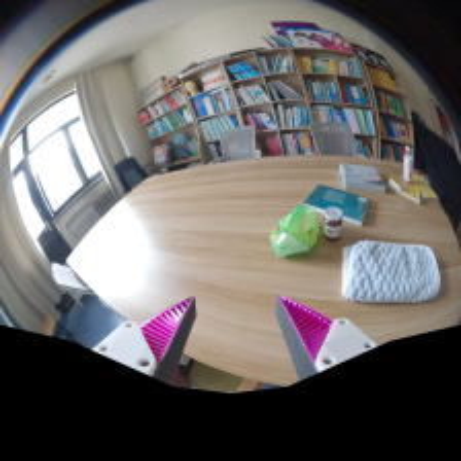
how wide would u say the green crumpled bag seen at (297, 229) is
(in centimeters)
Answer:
11.3 cm.
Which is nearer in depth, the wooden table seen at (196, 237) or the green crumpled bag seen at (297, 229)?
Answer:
The green crumpled bag.
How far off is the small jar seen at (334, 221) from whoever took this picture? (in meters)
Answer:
0.436 m.
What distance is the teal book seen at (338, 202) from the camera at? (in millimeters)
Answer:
577 mm.
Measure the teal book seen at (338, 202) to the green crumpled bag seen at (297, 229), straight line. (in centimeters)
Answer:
25.2 cm.
